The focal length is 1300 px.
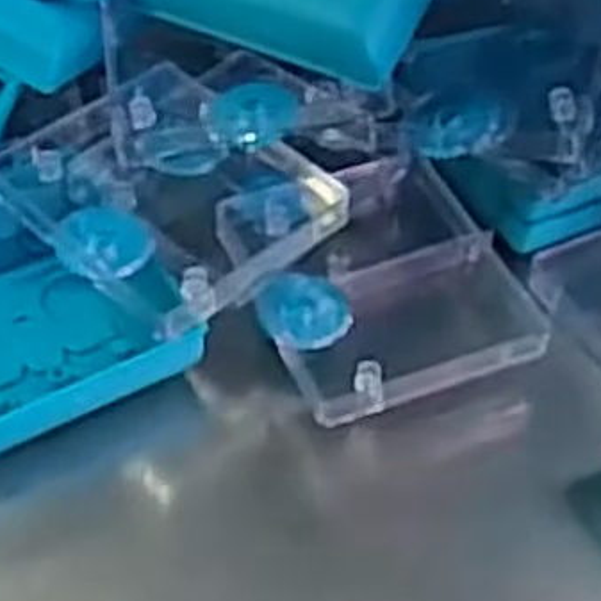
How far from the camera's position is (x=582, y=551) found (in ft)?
1.337

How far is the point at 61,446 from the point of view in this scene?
44.0cm

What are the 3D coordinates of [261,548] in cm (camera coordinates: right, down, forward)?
(-1.3, 7.9, 42.3)

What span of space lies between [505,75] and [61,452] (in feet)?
0.743

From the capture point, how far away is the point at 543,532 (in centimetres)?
41.4

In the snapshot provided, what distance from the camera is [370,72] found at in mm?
436

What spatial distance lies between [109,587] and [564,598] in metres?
0.140

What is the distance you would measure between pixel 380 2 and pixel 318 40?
0.082ft

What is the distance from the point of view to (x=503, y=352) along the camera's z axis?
1.445ft

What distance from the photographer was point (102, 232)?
17.24 inches

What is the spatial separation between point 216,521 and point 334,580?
43mm

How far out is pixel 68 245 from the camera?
433mm

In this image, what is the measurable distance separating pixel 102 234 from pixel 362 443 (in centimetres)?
11.5

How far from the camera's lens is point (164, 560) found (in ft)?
1.375

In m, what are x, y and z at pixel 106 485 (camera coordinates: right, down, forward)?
(-0.064, 0.061, 0.434)

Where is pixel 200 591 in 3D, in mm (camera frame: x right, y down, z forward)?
(-31, 91, 413)

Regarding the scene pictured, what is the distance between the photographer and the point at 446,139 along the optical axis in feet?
1.476
